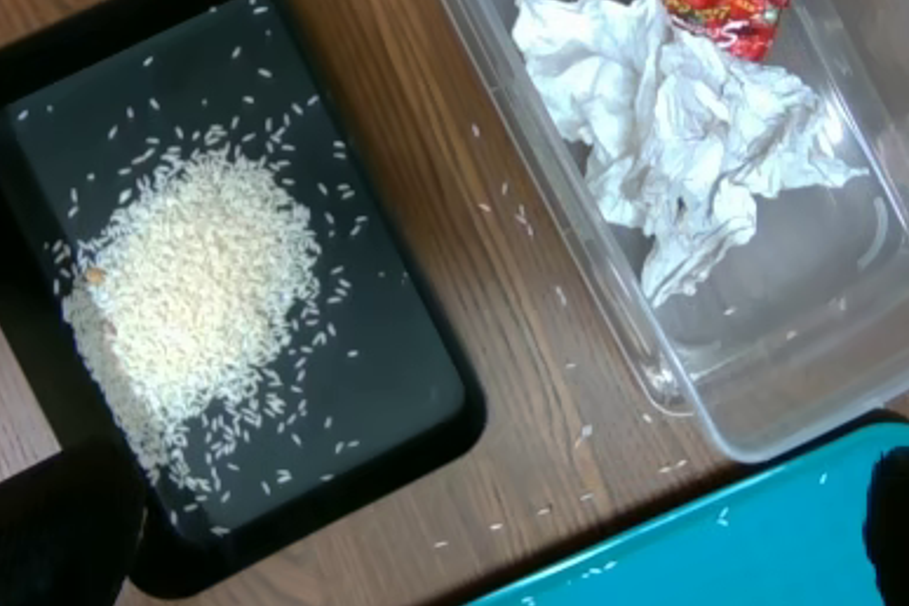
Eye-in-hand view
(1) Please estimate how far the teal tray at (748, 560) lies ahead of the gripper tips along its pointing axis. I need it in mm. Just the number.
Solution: 218
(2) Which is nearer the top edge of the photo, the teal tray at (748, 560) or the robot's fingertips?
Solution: The robot's fingertips.
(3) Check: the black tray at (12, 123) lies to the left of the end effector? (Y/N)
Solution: Y.
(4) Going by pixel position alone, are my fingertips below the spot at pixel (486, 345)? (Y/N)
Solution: Y.
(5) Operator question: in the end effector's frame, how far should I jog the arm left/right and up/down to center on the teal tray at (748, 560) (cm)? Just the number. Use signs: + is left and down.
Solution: [-13.1, 28.3]
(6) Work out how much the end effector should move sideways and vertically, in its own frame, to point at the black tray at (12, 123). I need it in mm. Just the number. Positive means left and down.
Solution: [254, 59]
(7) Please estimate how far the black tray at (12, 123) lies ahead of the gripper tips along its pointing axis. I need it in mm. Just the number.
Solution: 296
